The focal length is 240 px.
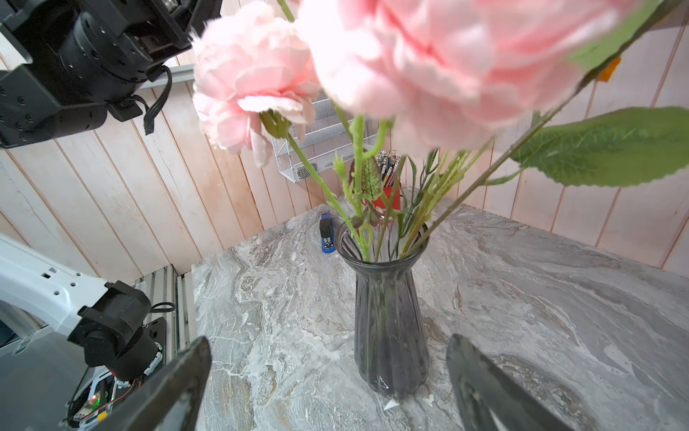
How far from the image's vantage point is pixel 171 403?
73mm

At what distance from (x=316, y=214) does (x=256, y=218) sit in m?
0.197

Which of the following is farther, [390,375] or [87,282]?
[87,282]

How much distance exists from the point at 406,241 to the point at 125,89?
1.027ft

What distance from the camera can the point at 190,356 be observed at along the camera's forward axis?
8.2 cm

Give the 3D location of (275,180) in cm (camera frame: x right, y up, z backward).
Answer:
(-18.2, 9.6, -79.0)

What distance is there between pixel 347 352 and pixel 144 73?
1.355ft

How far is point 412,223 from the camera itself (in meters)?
0.260

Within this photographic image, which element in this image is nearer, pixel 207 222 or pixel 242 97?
pixel 242 97

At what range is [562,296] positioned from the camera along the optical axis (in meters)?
0.392

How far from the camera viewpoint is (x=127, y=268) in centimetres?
64.9

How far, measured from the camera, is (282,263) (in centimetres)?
60.6

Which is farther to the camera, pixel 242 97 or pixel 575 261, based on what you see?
pixel 575 261

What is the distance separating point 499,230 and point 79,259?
1.010 meters

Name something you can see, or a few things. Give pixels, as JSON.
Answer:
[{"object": "dark ribbed glass vase", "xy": [388, 317]}, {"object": "red pencil cup", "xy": [396, 203]}]

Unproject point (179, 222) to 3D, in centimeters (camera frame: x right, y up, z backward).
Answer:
(-42.4, -2.6, -67.9)

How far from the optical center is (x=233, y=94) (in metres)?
0.113

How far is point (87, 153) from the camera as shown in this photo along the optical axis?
1.777ft
